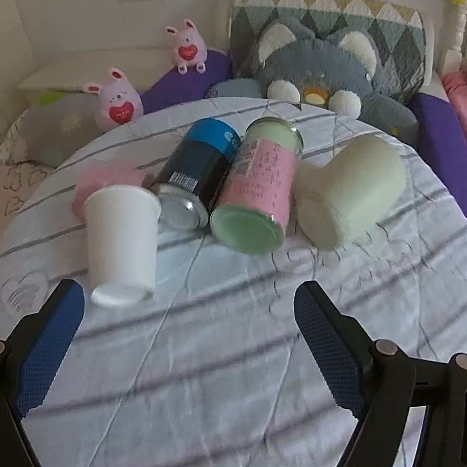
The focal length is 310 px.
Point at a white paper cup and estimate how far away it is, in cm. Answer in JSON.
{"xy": [121, 213], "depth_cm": 24.9}
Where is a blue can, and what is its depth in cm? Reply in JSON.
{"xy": [188, 183], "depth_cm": 27.1}
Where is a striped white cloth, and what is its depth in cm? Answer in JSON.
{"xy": [194, 398], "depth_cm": 19.5}
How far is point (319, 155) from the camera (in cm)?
34.9
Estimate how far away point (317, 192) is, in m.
0.24
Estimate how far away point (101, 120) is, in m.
0.66
